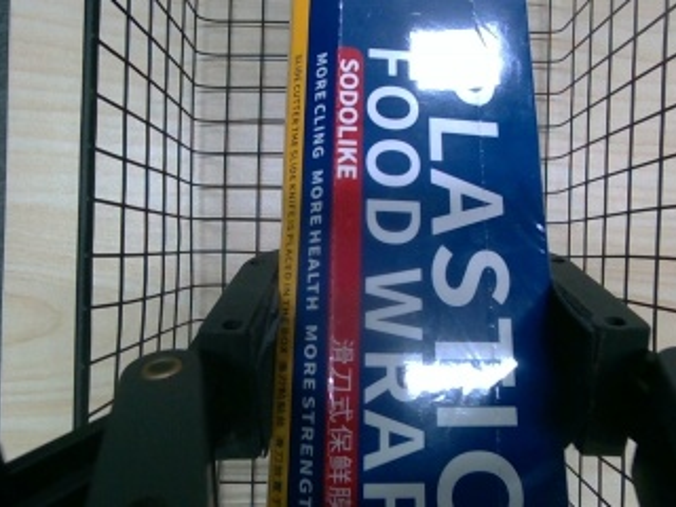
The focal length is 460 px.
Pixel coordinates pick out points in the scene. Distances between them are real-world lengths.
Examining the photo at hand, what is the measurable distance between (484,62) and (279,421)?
69mm

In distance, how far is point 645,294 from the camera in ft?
0.598

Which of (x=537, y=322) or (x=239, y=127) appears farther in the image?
(x=239, y=127)

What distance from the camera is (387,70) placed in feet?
0.257

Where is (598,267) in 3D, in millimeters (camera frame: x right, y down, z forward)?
(106, 6, 181)

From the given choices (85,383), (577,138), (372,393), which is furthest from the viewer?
(577,138)

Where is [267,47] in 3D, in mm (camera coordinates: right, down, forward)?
(-28, -81, 182)

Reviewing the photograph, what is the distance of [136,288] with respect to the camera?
0.183 metres

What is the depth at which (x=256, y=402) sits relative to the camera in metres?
0.068

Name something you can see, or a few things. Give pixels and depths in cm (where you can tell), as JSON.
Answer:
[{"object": "black wire basket", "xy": [134, 159]}, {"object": "blue plastic food wrap box", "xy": [429, 263], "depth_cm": 7.1}]

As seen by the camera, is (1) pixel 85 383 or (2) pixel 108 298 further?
(2) pixel 108 298

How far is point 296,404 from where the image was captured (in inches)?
2.63

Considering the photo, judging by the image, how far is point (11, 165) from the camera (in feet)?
0.605

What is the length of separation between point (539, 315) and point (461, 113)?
0.036 m

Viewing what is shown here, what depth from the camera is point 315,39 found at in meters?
0.080

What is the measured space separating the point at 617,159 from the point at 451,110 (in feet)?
0.466

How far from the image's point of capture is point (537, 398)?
0.067m
